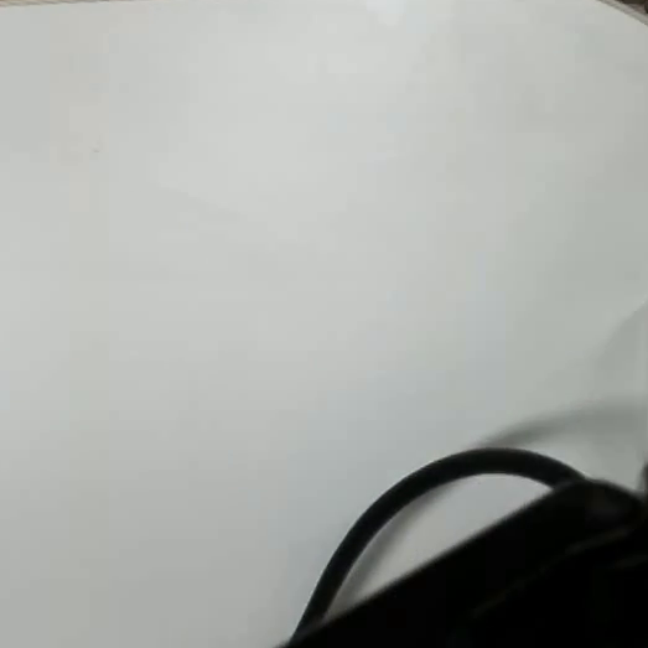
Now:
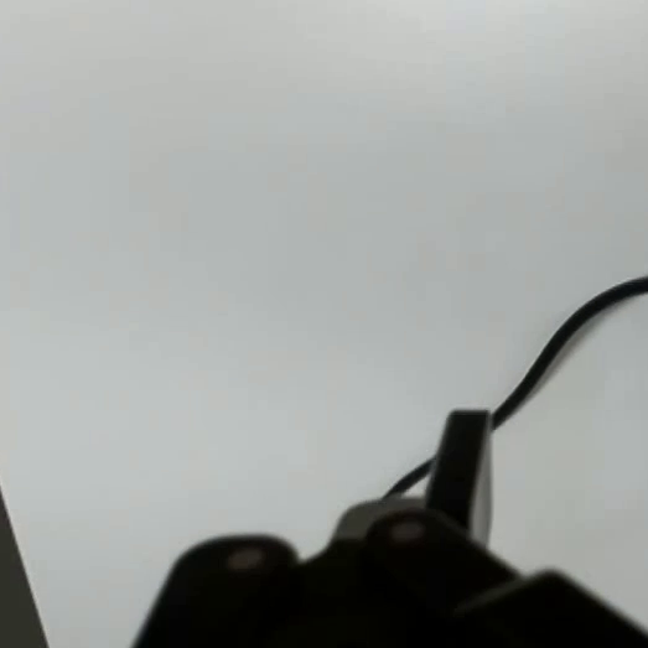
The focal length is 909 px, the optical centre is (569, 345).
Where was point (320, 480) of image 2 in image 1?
out of view
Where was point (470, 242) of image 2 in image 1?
[197, 434]
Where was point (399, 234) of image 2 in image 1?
[91, 434]
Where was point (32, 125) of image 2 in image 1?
out of view
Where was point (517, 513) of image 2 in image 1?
out of view
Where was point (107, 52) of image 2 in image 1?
out of view
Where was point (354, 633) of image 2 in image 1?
on the gripper
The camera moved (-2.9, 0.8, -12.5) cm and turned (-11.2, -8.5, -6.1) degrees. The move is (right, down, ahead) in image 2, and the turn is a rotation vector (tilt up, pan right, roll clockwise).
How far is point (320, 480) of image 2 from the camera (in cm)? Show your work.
Same point in image 1: out of view, so can't triangulate
Depth by eye ≈ 52.9 cm
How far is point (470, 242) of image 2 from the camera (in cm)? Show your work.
Same point in image 1: (197, 434)
Lens distortion: small
Without the rotation = (197, 434) rotated by (11.2, 8.5, 6.1) degrees = (348, 224)
Disparity in x = 348 − 470 = -122 px
Pixels from centre = 348 − 569 = -221 px
Depth = (focal length × move right − pixels from centre × move ahead) ÷ disparity = (909 × (-2.9) − (-221) × (-12.5)) ÷ (-122) = (-2636.1 − 2762.5) ÷ (-122) = -5398.6 ÷ (-122) = 44.3 cm
